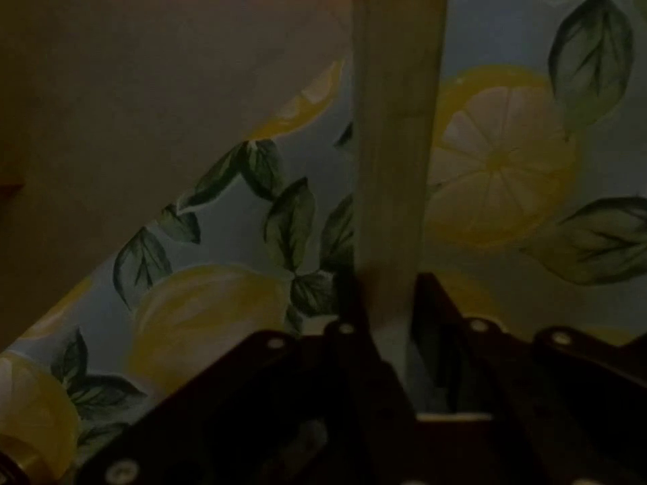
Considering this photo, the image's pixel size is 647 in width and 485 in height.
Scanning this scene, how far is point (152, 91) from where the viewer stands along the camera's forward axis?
1.068m

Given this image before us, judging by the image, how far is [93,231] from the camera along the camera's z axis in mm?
1108

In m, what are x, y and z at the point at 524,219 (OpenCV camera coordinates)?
(0.089, -0.010, 0.225)

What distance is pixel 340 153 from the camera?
23.7 centimetres

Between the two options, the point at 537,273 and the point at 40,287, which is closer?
the point at 537,273

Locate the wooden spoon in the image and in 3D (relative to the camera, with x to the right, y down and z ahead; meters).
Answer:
[399,135], at (0.020, -0.028, 0.130)

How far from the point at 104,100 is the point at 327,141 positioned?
102.3 cm

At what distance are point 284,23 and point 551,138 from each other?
89.5 centimetres

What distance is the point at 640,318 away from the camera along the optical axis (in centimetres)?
22.0

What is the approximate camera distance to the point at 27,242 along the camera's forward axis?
1140 millimetres

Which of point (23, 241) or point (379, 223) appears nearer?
point (379, 223)

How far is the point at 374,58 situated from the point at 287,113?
0.417ft

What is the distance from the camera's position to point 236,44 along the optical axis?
1.025 metres

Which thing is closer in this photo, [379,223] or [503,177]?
[379,223]

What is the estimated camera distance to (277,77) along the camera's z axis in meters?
1.011

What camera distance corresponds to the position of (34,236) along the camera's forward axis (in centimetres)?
113.5

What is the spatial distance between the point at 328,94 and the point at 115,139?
0.987m

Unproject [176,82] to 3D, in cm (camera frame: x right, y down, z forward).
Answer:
(-32.0, -34.7, 105.7)
